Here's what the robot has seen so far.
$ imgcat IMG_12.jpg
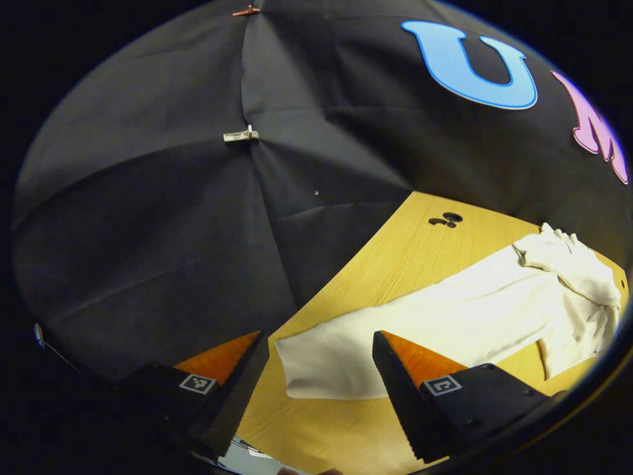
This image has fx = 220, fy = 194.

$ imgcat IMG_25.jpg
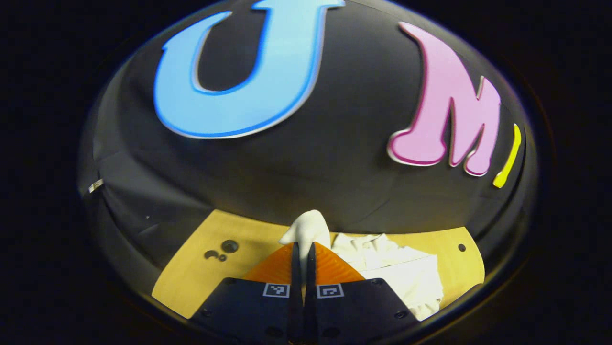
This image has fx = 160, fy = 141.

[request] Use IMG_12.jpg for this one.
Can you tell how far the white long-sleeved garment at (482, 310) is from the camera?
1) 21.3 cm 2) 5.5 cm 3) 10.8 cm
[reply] 1
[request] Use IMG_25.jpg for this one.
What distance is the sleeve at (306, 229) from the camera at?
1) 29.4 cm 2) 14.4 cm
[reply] 2
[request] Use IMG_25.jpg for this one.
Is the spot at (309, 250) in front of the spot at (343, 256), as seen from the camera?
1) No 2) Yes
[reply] 2
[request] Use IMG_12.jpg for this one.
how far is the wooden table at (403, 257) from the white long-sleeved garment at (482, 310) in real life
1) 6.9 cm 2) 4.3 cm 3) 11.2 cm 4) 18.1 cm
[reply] 4
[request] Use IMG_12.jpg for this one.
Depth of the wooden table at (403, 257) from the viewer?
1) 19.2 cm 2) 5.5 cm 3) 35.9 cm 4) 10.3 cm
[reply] 3
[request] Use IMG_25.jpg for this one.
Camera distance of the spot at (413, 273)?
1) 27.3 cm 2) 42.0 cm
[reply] 1
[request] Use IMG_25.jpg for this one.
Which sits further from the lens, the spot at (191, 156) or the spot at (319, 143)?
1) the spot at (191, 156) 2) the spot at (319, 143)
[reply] 1
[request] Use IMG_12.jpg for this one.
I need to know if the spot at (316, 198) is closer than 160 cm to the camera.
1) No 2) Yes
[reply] 2
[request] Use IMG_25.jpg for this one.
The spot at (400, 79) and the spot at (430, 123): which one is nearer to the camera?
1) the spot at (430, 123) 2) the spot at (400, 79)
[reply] 2
